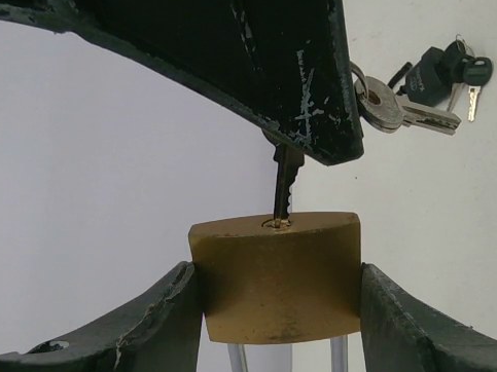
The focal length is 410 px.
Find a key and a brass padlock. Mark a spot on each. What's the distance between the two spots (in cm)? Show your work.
Key: at (478, 71), depth ≈ 40.8 cm
Brass padlock: at (277, 285), depth ≈ 12.5 cm
Offset across the image ≈ 26.7 cm
Depth offset = 40.8 - 12.5 = 28.3 cm
Straight-line distance = √(offset across the image² + depth offset²) = √(26.7² + 28.3²) = 38.9 cm
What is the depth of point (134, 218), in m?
0.656
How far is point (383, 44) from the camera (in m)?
0.569
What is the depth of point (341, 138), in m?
0.120
